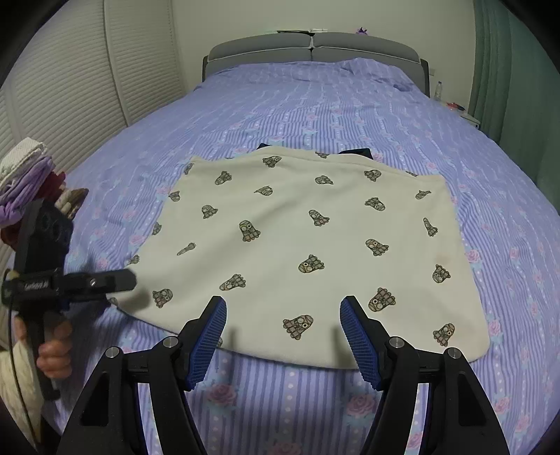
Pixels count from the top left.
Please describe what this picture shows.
A cream cloth item with a small dark print lies spread on a bed with a lavender floral cover, with black gripper fingers in the foreground and another hand-held gripper at the left.
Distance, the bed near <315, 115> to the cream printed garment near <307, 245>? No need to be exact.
around 0.35 metres
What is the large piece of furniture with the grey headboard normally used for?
Sleeping or resting
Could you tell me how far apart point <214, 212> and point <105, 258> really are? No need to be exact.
around 0.17 metres
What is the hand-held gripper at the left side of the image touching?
The edge of the cream printed cloth
